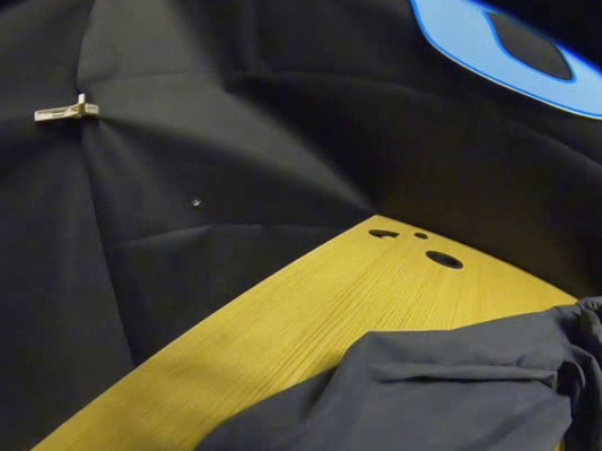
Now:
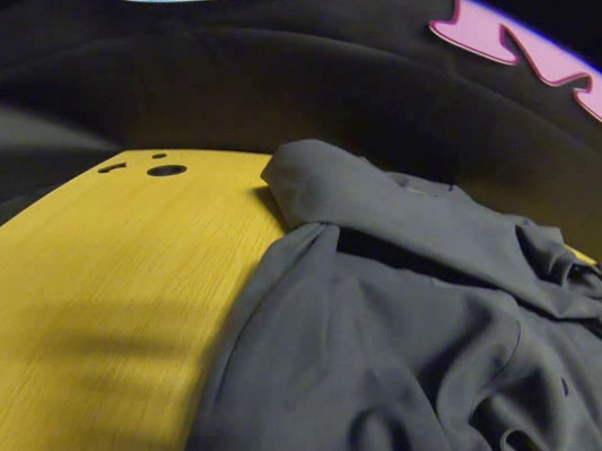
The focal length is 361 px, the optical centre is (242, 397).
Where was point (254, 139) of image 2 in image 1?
[511, 250]
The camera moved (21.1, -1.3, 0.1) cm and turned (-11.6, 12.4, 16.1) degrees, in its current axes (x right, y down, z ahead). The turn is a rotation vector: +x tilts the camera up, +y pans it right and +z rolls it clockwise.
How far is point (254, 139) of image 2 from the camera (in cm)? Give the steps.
Same point in image 1: (511, 250)
Lens distortion: too large to triangulate
Estimated depth ≈ 40.6 cm
